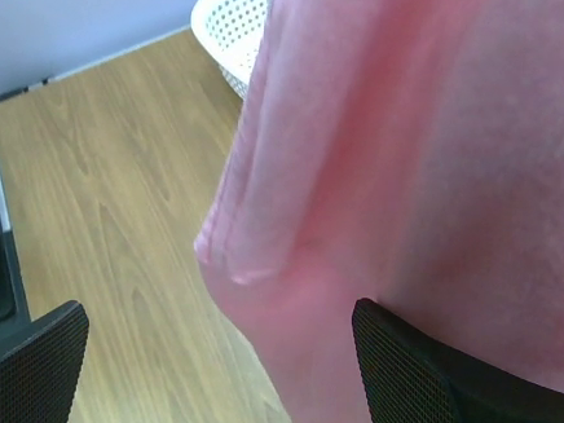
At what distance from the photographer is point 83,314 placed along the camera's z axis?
0.144 meters

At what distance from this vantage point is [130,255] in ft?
1.710

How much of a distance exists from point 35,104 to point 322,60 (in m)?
0.639

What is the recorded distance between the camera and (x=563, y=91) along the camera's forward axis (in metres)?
0.091

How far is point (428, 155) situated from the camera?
0.371ft

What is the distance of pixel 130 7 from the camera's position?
0.701 m

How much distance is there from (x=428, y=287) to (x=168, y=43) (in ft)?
2.157

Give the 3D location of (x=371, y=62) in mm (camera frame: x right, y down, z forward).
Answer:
(20, -33, 120)

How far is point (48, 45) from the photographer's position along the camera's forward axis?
0.686 m

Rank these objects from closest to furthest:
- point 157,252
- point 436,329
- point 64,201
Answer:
point 436,329 < point 157,252 < point 64,201

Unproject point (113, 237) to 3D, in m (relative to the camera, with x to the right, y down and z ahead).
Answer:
(-0.181, 0.028, 0.535)

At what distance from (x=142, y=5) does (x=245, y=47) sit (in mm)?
167

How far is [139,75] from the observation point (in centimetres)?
67.0

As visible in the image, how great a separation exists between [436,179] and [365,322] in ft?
0.149

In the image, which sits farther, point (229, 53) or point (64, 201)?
point (229, 53)

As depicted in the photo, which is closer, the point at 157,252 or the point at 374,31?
the point at 374,31

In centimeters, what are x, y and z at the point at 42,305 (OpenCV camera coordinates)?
(-24.4, 9.6, 49.4)

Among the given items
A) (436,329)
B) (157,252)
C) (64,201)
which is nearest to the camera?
(436,329)

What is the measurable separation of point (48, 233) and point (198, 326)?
0.209m

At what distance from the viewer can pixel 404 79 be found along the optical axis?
11.9 cm

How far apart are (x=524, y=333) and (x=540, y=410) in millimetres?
41

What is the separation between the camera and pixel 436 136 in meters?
0.110

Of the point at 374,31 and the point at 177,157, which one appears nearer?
the point at 374,31
